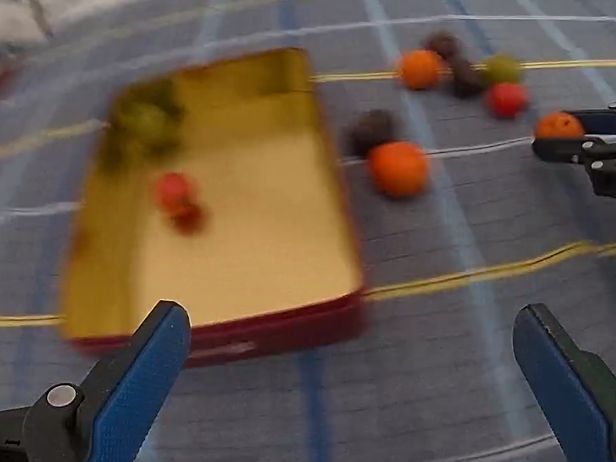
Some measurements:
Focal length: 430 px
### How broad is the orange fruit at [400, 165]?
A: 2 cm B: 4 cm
B: 4 cm

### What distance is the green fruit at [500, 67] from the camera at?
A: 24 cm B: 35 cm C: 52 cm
B: 35 cm

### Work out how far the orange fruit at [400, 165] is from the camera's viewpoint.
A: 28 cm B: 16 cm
A: 28 cm

